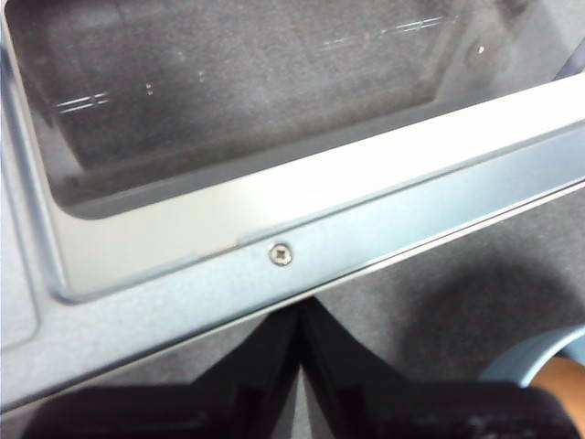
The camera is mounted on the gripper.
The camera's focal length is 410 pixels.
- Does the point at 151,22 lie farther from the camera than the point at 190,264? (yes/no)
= yes
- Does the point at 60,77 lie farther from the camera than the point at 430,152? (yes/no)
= yes
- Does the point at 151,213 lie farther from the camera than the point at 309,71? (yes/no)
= no
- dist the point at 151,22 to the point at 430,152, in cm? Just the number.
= 15.7
